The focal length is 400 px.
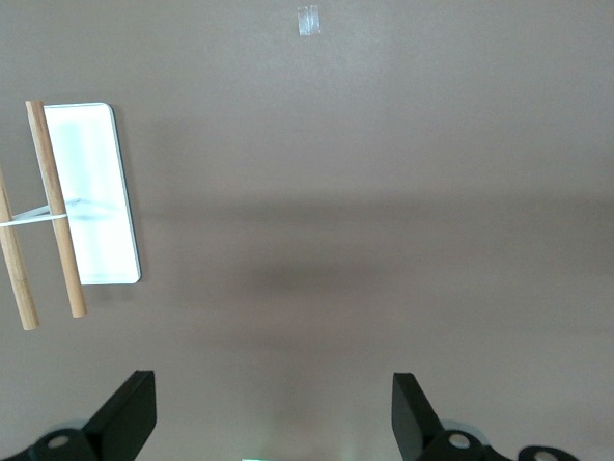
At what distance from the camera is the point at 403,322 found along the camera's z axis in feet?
1.832

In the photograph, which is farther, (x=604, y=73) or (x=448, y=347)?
(x=448, y=347)

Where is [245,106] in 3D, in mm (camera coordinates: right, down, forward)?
(-75, -151, 488)

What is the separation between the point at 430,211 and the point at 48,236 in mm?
517

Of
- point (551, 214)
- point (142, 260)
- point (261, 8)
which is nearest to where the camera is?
point (261, 8)

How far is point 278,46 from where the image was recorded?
46.7 cm

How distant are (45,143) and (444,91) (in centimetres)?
44.4

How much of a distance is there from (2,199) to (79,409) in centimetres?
39.2

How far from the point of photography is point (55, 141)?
1.659ft

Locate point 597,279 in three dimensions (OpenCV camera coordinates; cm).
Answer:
(38.2, 6.5, 53.0)

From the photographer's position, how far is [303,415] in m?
0.608

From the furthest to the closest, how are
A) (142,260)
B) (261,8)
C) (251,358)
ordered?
(251,358)
(142,260)
(261,8)

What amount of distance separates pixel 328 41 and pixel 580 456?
2.274 ft

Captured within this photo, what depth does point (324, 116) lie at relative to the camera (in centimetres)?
48.7

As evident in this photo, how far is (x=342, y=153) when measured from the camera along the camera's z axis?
1.635 feet

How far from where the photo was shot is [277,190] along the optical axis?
0.515m

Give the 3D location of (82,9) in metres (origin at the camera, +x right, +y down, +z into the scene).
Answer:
(-0.265, -0.260, 0.464)

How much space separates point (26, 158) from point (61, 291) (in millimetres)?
190

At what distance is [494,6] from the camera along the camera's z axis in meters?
0.447

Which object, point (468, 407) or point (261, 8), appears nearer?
point (261, 8)

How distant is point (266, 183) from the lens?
1.682 feet

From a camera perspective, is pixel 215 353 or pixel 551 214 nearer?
pixel 551 214

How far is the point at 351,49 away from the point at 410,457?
0.442 m
